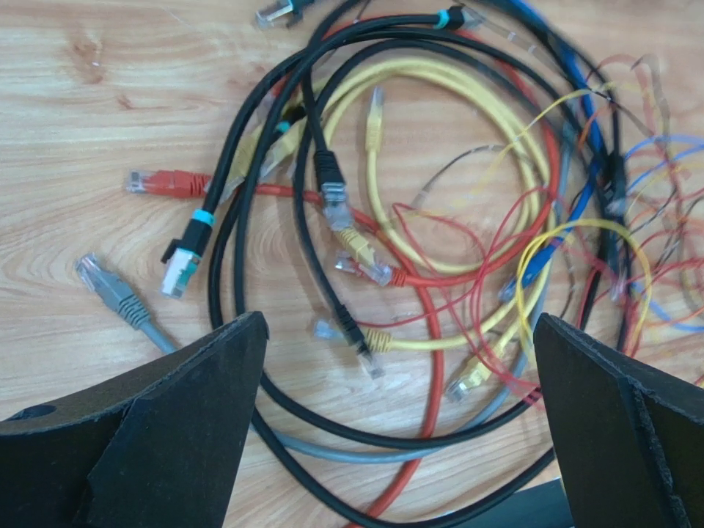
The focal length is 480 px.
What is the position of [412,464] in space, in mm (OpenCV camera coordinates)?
(34, 114, 265)

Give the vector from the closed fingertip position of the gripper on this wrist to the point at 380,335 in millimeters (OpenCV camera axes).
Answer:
(1, 20, 121)

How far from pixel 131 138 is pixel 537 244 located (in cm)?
24.6

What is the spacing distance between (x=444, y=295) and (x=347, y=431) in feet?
0.336

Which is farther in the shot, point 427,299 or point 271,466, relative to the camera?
point 427,299

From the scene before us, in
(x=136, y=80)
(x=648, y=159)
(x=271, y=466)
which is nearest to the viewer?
(x=271, y=466)

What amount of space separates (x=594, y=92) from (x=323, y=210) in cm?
24.9

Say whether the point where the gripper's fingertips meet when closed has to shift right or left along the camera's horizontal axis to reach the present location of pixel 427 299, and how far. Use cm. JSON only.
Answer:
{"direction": "right", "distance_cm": 3.1}

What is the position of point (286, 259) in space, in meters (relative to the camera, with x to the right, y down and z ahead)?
(-0.037, -0.002, 0.278)

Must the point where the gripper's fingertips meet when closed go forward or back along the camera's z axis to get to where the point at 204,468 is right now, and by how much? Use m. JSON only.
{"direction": "back", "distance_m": 0.042}

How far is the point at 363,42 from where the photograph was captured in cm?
31.4

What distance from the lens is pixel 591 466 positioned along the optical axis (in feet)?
0.325

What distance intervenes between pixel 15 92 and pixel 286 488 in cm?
25.0

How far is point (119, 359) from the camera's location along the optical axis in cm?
24.9

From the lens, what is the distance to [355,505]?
0.258 metres

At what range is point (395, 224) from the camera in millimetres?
297

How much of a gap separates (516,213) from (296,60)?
0.562 feet

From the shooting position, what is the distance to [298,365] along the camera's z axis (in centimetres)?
26.7

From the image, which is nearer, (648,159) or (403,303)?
(403,303)

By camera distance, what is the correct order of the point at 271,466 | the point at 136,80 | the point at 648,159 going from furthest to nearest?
the point at 648,159
the point at 136,80
the point at 271,466

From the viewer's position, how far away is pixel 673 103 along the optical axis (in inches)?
14.85

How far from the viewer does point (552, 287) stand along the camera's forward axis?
12.29 inches

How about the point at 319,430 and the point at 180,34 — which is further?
the point at 180,34

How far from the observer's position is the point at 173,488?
9.2cm

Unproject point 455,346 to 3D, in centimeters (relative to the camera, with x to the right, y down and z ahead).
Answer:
(6.3, 5.0, 28.3)

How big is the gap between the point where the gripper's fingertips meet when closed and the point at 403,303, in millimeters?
140

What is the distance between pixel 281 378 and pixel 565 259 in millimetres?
205
